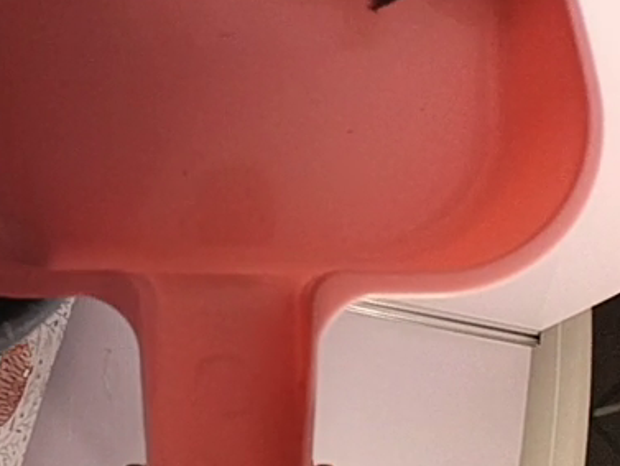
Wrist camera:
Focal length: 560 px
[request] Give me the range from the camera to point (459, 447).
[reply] 1024 mm
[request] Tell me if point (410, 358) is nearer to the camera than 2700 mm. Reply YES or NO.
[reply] YES
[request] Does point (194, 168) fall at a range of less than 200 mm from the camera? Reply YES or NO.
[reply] YES
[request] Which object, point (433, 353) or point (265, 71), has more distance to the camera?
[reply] Point (433, 353)
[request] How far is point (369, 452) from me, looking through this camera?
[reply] 991 mm
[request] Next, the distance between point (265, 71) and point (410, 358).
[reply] 1037 mm
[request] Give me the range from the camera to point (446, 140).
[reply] 116 mm
